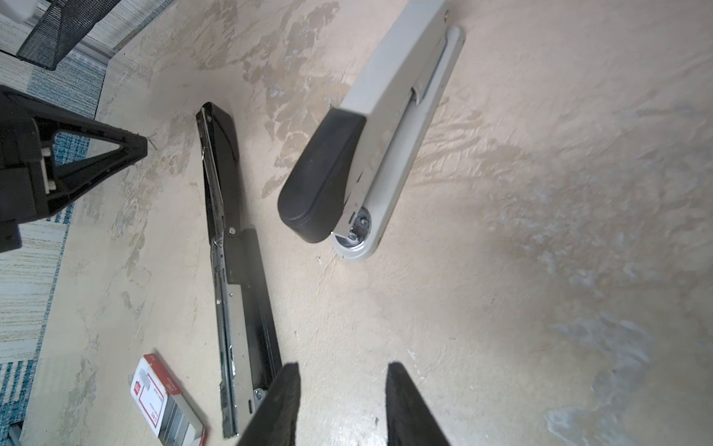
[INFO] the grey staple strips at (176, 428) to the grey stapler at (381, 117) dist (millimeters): 298
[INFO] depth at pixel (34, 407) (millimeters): 478
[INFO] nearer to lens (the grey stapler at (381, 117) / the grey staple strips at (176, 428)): grey stapler
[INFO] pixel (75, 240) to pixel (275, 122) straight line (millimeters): 521
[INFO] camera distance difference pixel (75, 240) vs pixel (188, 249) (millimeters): 205
